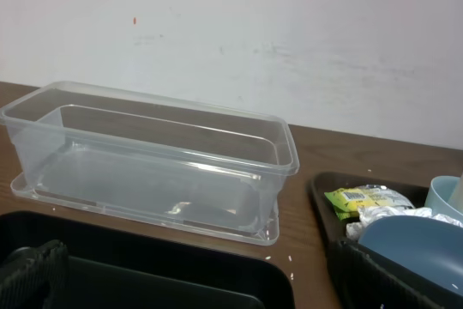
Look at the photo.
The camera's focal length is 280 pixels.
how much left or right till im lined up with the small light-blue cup 34 cm right
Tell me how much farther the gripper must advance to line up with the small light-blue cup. roughly 25 cm
